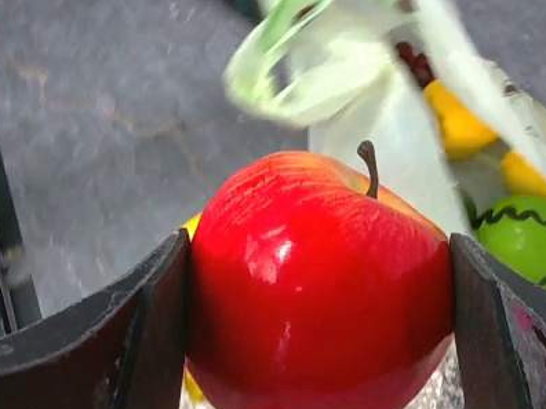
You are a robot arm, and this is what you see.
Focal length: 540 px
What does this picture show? A shiny red apple is between dark gripper fingers, with yellow and green items behind it over a grey surface.
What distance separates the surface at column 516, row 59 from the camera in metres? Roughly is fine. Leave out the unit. 0.53
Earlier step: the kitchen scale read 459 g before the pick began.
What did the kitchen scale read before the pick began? The kitchen scale read 459 g.
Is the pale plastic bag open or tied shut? open
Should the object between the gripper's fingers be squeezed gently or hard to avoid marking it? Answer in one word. Gently
